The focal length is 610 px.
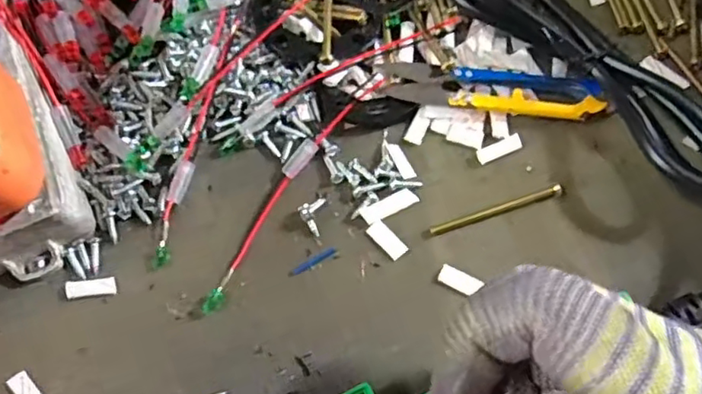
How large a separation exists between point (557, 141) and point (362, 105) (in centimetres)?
8.8

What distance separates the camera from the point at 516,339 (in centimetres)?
15.6

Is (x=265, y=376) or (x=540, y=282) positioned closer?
(x=540, y=282)

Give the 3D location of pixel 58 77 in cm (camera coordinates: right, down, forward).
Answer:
(-12.5, -5.1, 25.9)

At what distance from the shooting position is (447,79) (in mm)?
272

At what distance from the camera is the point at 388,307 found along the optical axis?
244 mm

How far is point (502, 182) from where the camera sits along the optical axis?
0.262 meters

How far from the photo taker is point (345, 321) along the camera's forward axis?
0.243m

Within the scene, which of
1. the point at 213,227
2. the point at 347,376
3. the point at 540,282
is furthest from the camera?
the point at 213,227

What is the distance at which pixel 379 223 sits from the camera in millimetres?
256

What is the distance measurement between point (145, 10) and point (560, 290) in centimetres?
21.0

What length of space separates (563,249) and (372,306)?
0.268ft

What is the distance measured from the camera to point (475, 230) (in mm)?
252

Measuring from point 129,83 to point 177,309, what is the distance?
0.107 metres

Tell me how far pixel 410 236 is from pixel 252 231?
6.7cm

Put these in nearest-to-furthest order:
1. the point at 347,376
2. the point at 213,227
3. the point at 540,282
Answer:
the point at 540,282 < the point at 347,376 < the point at 213,227

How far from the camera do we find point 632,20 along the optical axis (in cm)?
28.4

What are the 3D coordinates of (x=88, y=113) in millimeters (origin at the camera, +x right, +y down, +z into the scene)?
(-112, -36, 261)

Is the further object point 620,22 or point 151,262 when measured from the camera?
point 620,22

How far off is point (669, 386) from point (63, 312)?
0.217 meters

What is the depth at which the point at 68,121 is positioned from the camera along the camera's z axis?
25.9 cm

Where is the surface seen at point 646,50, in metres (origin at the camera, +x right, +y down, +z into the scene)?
(0.136, -0.067, 0.280)
